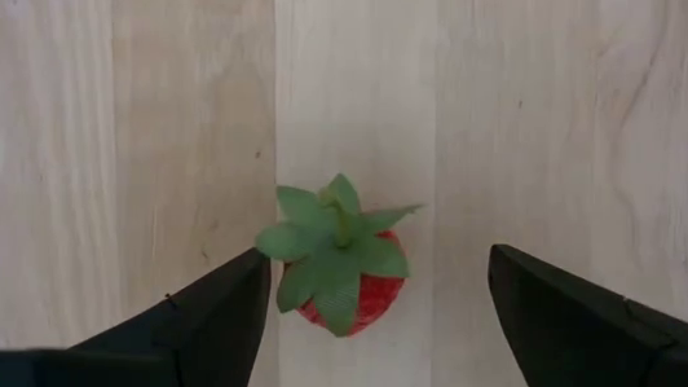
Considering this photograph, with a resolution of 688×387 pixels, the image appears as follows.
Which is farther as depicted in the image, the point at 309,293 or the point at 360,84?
the point at 360,84

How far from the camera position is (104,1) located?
119mm

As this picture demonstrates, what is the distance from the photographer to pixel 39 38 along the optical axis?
0.392 feet

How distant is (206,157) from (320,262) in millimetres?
48

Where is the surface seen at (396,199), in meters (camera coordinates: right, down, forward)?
(0.015, 0.002, 0.125)

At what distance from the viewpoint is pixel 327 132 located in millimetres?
122

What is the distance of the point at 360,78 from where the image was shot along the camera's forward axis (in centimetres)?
12.2

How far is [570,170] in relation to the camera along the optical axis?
125 mm

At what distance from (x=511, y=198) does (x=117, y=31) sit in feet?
0.41

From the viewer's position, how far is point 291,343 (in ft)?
0.42

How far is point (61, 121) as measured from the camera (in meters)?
0.12

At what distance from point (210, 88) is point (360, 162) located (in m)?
0.05

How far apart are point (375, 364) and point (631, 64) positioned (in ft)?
0.39

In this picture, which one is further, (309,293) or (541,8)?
(541,8)

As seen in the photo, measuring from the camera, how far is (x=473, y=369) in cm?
13.1

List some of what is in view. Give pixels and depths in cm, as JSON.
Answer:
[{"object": "red toy strawberry", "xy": [343, 264], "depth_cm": 10.2}]

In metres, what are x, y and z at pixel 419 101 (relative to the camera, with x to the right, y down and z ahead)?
(0.022, -0.027, 0.122)

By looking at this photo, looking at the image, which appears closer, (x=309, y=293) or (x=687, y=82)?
(x=309, y=293)
